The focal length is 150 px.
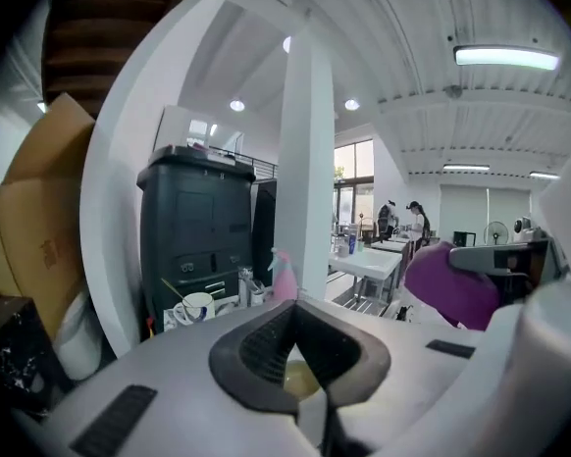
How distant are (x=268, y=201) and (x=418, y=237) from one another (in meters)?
3.13

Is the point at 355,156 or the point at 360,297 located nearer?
the point at 360,297

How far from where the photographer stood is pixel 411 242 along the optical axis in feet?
7.82

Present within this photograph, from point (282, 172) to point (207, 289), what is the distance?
698mm

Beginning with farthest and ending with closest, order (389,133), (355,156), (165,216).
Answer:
(355,156)
(389,133)
(165,216)

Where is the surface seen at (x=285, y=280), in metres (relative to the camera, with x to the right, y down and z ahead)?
(-0.003, 0.174, 0.476)

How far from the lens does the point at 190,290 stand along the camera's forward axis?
0.56 m

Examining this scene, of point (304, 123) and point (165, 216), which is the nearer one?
point (165, 216)

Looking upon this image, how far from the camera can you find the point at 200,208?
0.59 meters

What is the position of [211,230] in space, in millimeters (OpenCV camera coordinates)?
(-332, 11, 632)

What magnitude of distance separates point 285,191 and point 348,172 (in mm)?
5733

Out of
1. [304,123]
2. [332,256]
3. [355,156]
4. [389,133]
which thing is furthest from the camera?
[355,156]

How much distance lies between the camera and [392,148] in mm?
2497

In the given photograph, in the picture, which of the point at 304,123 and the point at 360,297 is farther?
the point at 360,297

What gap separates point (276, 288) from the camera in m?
0.49

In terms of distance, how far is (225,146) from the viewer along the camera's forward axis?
502.5 centimetres

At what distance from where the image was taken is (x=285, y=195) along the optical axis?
0.75 metres

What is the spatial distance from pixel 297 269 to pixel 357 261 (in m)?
0.54

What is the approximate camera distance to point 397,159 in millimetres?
2902

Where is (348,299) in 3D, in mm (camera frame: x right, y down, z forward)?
(699, 799, 1478)

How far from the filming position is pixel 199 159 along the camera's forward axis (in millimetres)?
520

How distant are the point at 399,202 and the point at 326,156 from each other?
5.10m

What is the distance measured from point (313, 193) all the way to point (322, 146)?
0.841 feet
